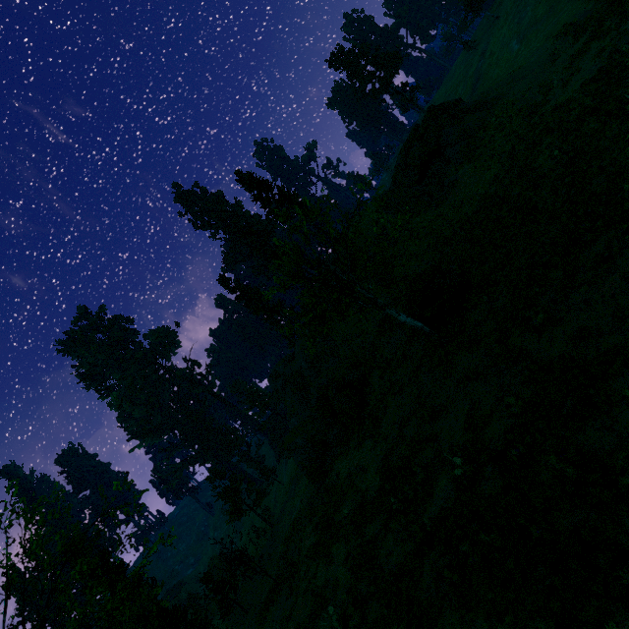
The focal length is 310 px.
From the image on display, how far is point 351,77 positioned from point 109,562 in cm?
8042

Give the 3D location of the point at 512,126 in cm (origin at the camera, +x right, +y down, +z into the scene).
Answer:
(1424, -1353, 2261)

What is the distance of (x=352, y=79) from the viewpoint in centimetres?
5316

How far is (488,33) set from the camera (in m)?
52.8

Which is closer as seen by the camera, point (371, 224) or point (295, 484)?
point (371, 224)

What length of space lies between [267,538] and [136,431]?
4166cm

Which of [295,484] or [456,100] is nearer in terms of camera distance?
[456,100]

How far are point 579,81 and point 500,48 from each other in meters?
38.5

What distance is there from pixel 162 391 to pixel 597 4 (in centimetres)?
9212

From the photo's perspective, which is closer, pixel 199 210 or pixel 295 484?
pixel 295 484

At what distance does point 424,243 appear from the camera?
87.5ft

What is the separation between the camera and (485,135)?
24.7 m

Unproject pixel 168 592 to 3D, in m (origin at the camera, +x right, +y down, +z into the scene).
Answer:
(-36.02, 68.53, 77.62)

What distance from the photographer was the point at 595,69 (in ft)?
54.6

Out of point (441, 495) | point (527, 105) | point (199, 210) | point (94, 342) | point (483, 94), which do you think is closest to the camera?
point (441, 495)

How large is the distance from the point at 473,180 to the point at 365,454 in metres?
21.2

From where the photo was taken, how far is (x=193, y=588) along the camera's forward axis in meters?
79.1

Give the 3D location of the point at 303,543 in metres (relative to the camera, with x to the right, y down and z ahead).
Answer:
(-0.88, 17.77, 24.45)

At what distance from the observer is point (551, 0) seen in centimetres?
3481

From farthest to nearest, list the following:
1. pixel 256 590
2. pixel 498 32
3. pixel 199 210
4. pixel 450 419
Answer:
1. pixel 199 210
2. pixel 498 32
3. pixel 256 590
4. pixel 450 419

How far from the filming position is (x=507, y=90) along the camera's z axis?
26672 mm

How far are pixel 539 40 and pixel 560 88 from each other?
1672 cm

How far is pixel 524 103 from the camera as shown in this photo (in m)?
22.5
